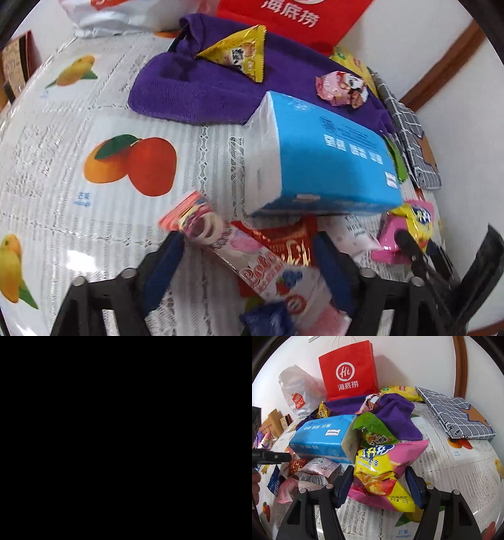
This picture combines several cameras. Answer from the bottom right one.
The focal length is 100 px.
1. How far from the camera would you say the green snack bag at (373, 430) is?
approximately 151mm
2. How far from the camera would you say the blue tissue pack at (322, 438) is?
approximately 136mm
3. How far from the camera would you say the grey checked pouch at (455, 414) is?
approximately 228mm
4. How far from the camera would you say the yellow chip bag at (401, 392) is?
approximately 350mm
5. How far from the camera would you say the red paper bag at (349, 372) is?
approximately 288mm
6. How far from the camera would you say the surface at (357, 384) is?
approximately 321mm
